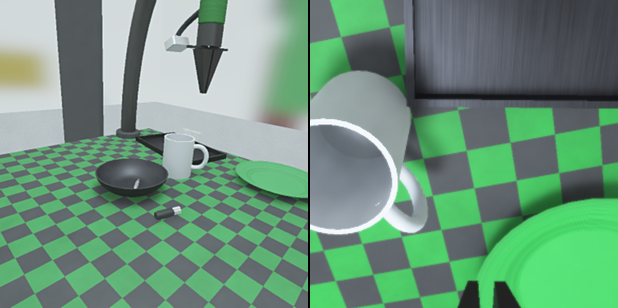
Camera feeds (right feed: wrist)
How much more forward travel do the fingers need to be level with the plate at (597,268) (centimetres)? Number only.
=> 19.0
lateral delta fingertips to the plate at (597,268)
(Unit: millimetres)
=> right by 115
